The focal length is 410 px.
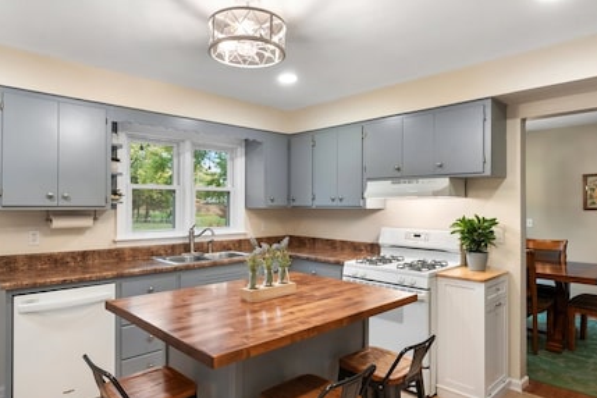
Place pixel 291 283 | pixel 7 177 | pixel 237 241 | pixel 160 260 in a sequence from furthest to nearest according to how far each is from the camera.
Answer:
1. pixel 237 241
2. pixel 160 260
3. pixel 7 177
4. pixel 291 283

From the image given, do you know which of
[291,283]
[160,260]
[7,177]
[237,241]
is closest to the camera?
[291,283]

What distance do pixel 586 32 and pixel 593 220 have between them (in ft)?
12.5

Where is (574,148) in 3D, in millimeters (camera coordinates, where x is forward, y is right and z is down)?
(5721, 3751, -692)

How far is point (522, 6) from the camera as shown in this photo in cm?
231

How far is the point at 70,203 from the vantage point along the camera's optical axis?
10.1 feet

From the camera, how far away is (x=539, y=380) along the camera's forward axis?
349 cm

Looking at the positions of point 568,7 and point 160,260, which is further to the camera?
point 160,260

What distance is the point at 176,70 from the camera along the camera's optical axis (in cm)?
332

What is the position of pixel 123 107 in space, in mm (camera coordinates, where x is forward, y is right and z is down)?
(3410, -1491, -772)

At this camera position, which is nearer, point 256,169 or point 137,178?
point 137,178

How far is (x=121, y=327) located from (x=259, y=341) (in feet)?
6.47

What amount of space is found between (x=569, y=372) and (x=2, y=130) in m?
4.96

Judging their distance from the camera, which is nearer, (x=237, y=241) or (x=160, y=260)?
(x=160, y=260)

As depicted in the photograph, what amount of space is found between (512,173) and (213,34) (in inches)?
103

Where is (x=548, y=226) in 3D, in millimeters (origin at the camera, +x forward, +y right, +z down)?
(5967, 3570, 389)

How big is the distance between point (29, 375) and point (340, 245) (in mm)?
3095

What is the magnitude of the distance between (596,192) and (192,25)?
18.3 feet

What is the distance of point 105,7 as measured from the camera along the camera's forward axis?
7.42ft

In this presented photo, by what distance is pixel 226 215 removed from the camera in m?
4.66

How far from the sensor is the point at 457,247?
12.0 ft

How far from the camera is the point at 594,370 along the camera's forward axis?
3.69m

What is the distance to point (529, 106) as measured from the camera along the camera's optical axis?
131 inches
